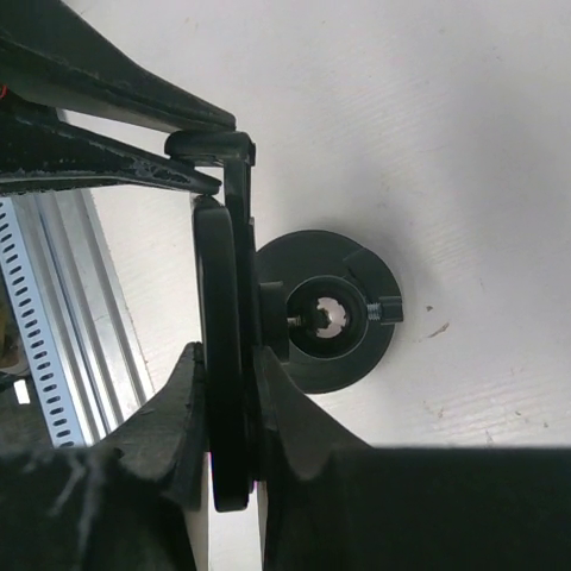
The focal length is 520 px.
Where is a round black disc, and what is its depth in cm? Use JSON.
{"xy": [336, 276], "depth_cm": 33.8}
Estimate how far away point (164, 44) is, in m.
0.422
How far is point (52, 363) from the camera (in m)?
0.480
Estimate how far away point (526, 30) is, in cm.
31.9
